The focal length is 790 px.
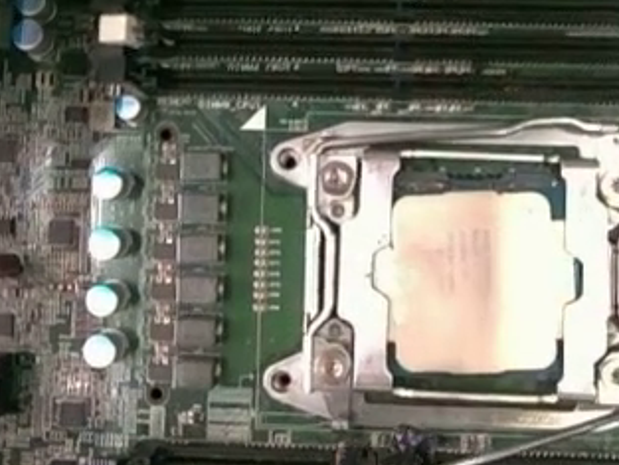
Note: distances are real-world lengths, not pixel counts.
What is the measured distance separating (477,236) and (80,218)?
0.10m

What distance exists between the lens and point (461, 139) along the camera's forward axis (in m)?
0.20

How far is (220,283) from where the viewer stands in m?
0.20

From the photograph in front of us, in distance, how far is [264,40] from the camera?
0.20 metres

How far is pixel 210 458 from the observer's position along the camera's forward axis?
7.84 inches

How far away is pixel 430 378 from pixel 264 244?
0.175 feet

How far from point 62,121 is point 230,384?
8.2 cm

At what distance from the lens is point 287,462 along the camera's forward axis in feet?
0.65

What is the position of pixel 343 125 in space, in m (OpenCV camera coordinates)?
(0.009, -0.028, 0.201)

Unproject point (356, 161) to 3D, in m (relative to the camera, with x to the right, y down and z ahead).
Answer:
(0.012, -0.018, 0.196)

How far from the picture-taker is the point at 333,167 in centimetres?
19.5

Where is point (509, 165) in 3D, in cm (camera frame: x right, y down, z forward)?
(5.0, -1.7, 19.6)

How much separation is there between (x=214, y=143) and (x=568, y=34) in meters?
0.10

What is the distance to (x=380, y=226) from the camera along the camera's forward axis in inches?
7.64

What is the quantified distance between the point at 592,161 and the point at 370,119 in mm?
56

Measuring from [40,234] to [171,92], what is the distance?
51 millimetres

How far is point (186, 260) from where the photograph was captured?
7.77 inches

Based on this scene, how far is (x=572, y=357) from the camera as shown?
19.1 cm
